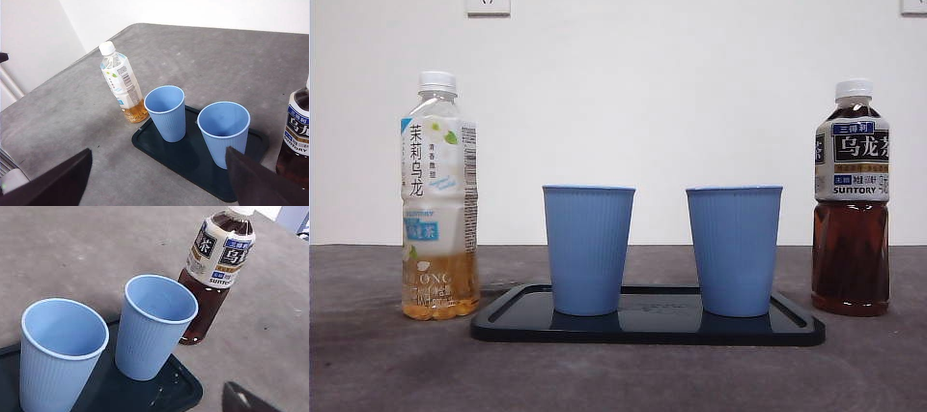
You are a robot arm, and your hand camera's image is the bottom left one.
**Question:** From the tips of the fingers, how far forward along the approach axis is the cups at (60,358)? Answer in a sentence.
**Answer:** The cups at (60,358) is 8.8 inches ahead.

